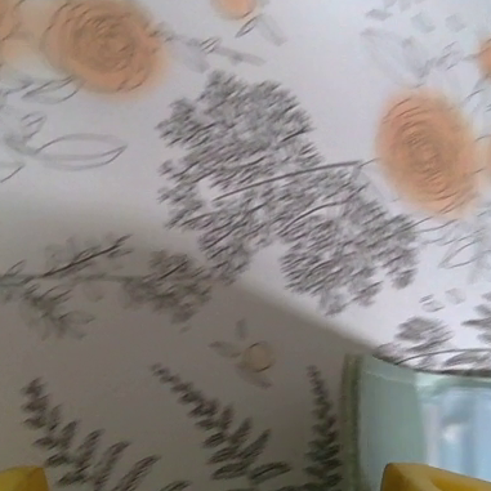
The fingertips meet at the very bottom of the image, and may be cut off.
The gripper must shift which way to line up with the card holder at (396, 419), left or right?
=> right
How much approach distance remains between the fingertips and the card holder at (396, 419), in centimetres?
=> 3.7 cm in the pointing direction.
